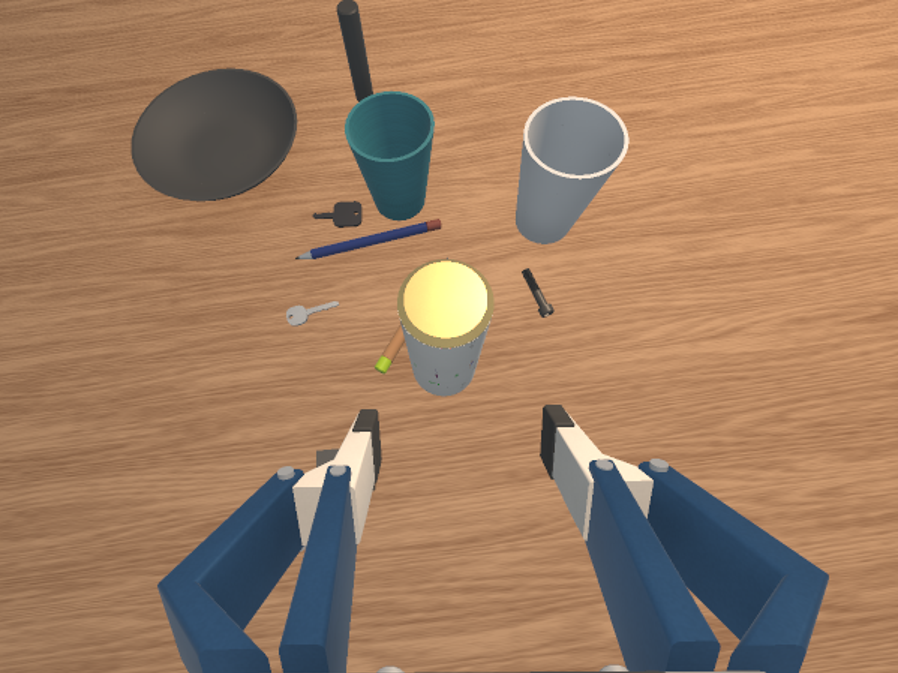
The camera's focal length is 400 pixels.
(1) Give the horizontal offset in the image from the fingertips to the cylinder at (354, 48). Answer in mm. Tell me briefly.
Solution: Estimate: 86 millimetres to the left.
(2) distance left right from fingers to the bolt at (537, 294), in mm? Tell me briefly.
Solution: Approximately 80 millimetres to the right.
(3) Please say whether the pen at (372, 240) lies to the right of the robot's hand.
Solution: No
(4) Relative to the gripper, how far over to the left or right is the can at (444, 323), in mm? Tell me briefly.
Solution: Close to 5 millimetres to the left.
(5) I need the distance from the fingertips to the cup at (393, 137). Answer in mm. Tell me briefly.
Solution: 305 millimetres.
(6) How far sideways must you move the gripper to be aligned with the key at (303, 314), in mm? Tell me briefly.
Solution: It comes to 127 millimetres to the left.
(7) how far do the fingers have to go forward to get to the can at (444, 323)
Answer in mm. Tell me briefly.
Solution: The can at (444, 323) is 65 millimetres ahead.
